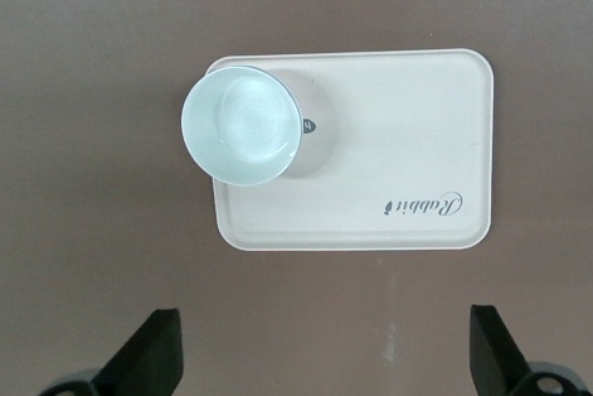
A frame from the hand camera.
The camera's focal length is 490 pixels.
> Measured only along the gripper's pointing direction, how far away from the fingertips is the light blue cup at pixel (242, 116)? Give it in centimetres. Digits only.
36.2
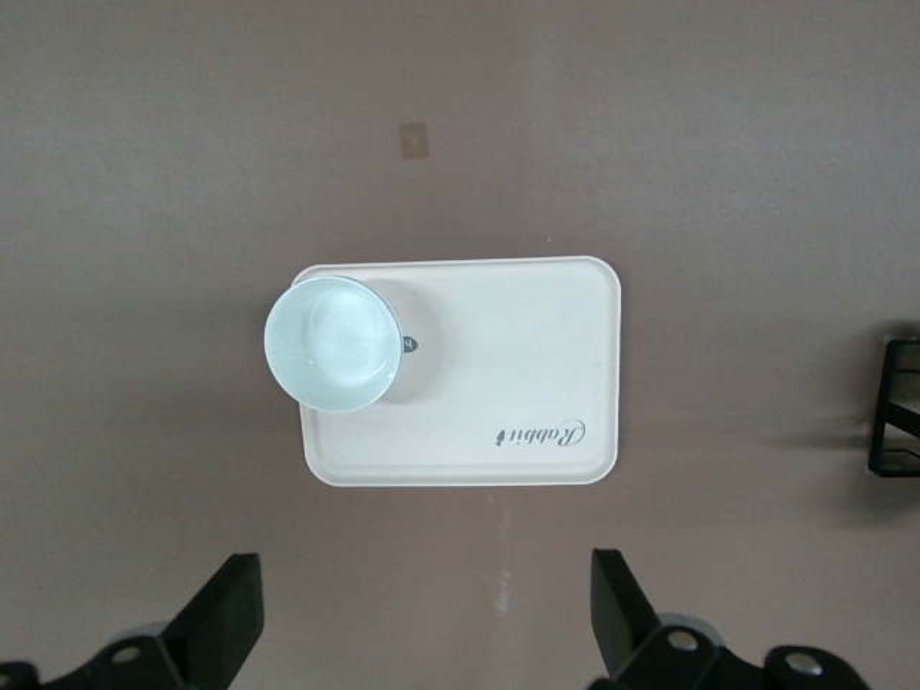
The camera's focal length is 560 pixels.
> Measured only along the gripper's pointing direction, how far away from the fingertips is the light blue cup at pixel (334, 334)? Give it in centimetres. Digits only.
36.2
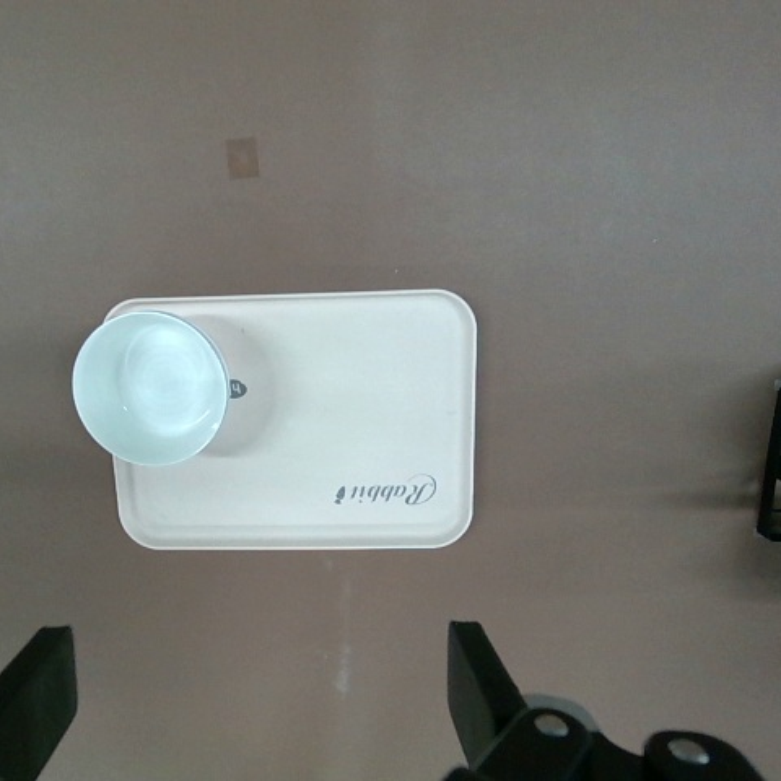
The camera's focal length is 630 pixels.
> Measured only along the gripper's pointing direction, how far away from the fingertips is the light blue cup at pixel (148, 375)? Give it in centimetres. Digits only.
36.2
